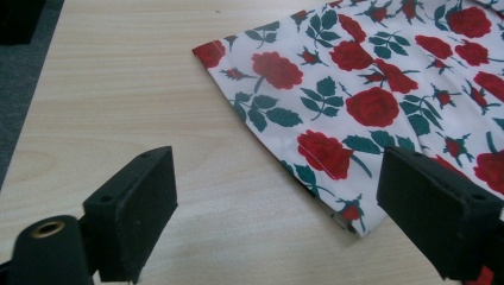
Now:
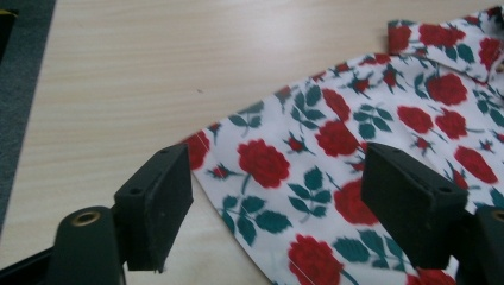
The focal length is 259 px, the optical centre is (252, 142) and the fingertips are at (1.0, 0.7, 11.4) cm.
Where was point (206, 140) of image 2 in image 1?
[222, 47]
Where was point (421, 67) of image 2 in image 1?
out of view
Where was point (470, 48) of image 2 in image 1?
out of view
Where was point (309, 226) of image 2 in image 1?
[320, 123]
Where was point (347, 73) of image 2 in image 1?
[365, 2]
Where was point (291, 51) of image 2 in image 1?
out of view
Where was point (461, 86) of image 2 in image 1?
[485, 19]
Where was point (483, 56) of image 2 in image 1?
out of view
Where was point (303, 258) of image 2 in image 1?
[313, 144]
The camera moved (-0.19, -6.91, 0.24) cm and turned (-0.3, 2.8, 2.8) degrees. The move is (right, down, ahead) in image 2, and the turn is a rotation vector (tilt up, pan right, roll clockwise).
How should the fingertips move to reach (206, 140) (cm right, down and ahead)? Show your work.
Same point in image 1: (222, 47)
Lens distortion: small
Without the rotation = (222, 47) rotated by (0.3, -2.8, -2.8) degrees = (204, 47)
Disparity in y = 47 - 140 = -93 px
Pixels from centre = 47 - 142 = -95 px
Depth = (focal length * move down - pixels from centre * move ahead) / disparity = (259 * (-6.91) - (-95) * 0.24) / (-93) = (-1789.69 - (-22.8)) / (-93) = -1766.89 / (-93) = 19.0 cm
Right of the camera = (x - centre x) * depth / focal length = (206 - 252) * 19.0 / 259 = -3.4 cm
Down from the camera = (y - centre y) * depth / focal length = (140 - 142) * 19.0 / 259 = -0.1 cm
Offset = (right, down, depth) - fingertips = (-3.4, -0.1, 19.0) - (1.0, 0.7, 11.4) = (-4.4, -0.8, 7.6) cm
Would the fingertips close on that exact spot? no
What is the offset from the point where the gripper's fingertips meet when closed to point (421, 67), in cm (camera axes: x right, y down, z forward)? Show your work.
Same point in image 1: out of view, so can't triangulate
Depth ≈ 23.2 cm
Right of the camera ≈ 15.3 cm
Down from the camera ≈ -6.9 cm
Offset = (right, down, depth) - fingertips = (15.3, -6.9, 23.2) - (1.0, 0.7, 11.4) = (14.3, -7.6, 11.8) cm
Would the fingertips close on that exact spot? no
